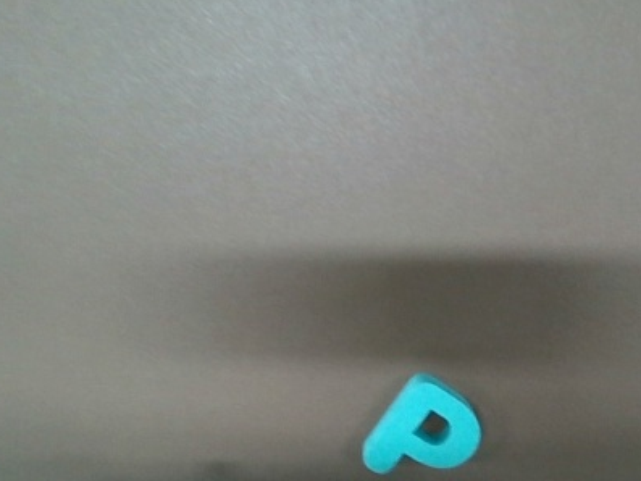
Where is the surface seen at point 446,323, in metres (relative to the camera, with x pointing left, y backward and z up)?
(-0.036, -0.173, -0.023)

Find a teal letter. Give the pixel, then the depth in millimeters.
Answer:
(425, 430), 175 millimeters

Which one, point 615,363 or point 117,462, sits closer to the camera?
point 615,363

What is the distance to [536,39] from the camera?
0.161 m

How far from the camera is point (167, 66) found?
6.82 inches

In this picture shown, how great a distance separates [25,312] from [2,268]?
1.3 cm

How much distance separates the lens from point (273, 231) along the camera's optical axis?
17.5cm

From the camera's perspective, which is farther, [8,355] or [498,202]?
[8,355]

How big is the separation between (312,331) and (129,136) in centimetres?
7.2

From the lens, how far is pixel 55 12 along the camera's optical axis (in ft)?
0.574

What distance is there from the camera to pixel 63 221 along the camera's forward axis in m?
0.181

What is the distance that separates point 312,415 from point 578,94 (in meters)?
0.116

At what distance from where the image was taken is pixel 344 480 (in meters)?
0.182

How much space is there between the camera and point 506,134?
16.5cm

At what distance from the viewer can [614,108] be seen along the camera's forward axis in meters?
0.160

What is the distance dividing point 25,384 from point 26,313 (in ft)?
0.070

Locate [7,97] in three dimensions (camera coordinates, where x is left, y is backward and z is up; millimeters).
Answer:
(82, -179, 37)
